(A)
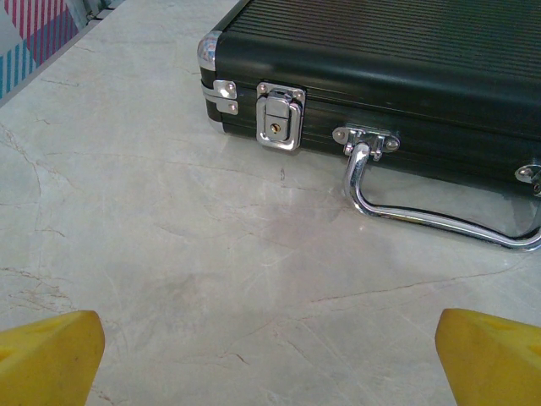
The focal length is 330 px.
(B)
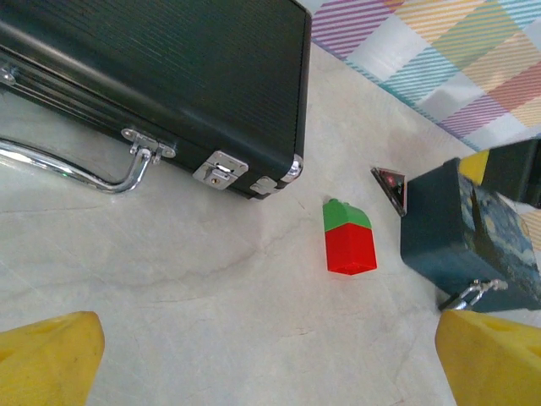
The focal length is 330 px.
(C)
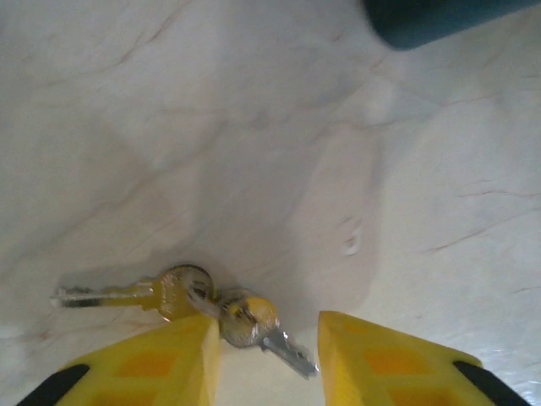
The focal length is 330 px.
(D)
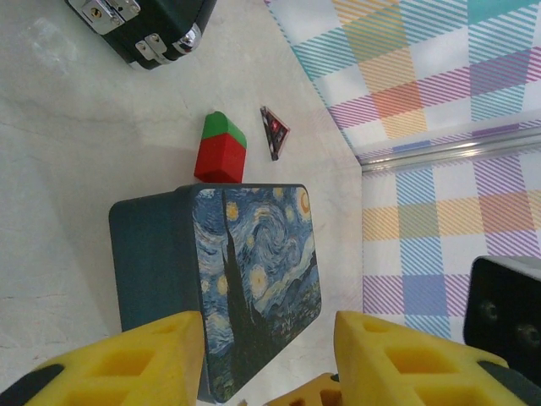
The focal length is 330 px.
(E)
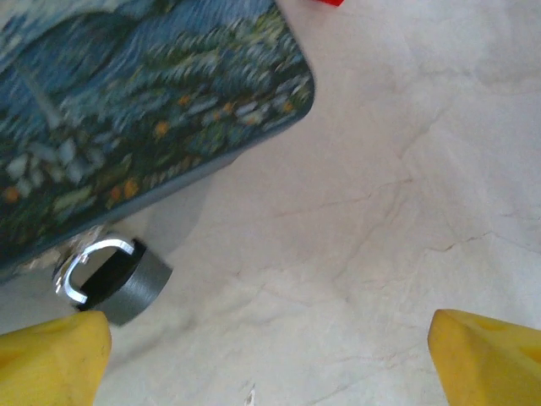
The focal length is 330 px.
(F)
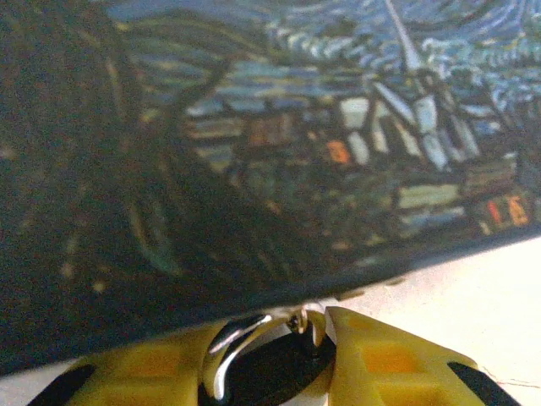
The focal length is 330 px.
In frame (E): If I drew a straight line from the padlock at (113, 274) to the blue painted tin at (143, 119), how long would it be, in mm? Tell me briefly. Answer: About 67 millimetres.
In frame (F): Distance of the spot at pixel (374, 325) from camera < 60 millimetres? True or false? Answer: False
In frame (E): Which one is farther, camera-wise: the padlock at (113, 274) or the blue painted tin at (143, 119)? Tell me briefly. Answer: the padlock
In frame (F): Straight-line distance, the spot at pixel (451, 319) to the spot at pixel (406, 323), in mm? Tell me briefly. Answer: Somewhere around 19 millimetres.
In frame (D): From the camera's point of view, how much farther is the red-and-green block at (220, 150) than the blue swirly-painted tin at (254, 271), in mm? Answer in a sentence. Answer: That's about 65 millimetres.
